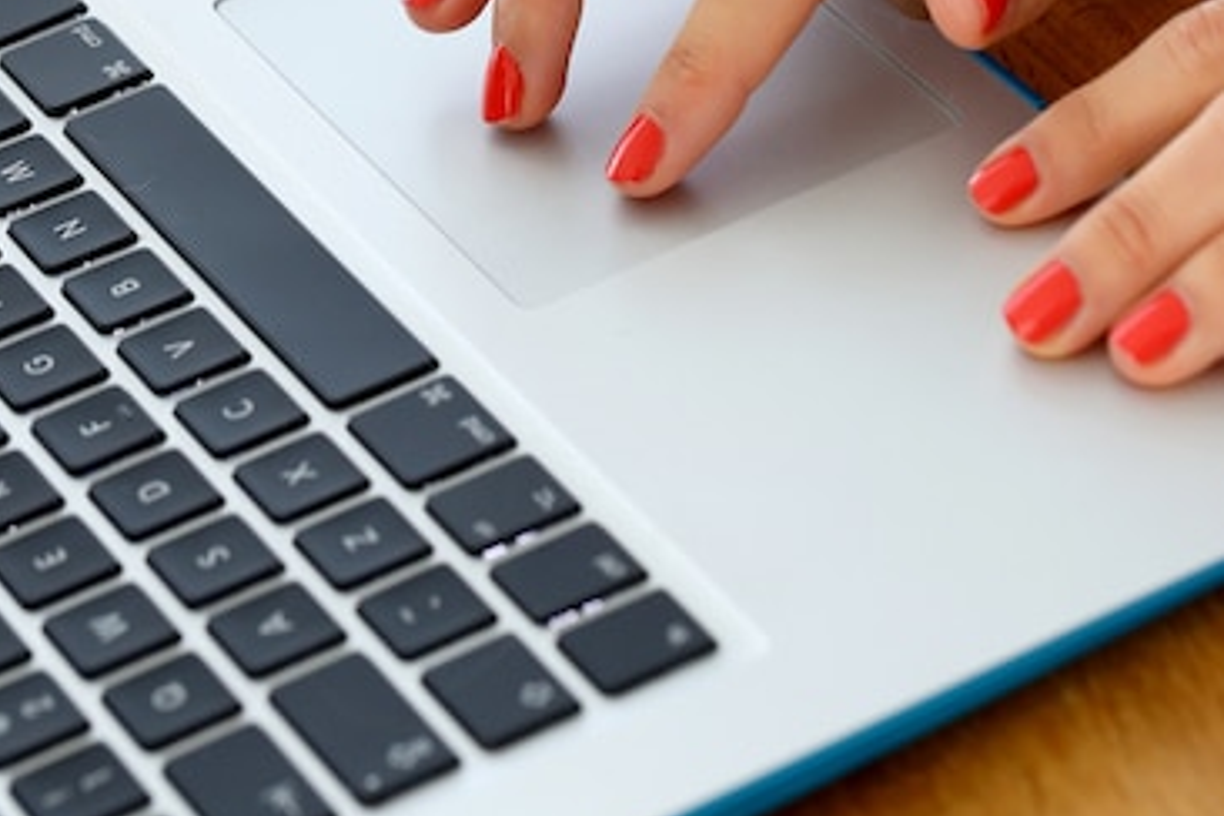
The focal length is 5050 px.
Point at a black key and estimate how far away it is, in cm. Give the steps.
Position in the image: (249, 245)
Edges: (102, 105), (392, 386)
Apparent span = √((392 − 102)² + (386 − 105)²) = 404 px
Physical span ≈ 6.4 cm
Depth = focal length × physical span / apparent span = 5050 × 6.4 / 404 = 80.0 cm
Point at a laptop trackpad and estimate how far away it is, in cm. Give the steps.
Position in the image: (563, 158)
Edges: (222, 11), (944, 125)
Apparent span = √((944 − 222)² + (125 − 11)²) = 731 px
Physical span ≈ 11.9 cm
Depth = focal length × physical span / apparent span = 5050 × 11.9 / 731 = 82.2 cm
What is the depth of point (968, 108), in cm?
81.9
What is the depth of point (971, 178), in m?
0.800
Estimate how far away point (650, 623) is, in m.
0.728
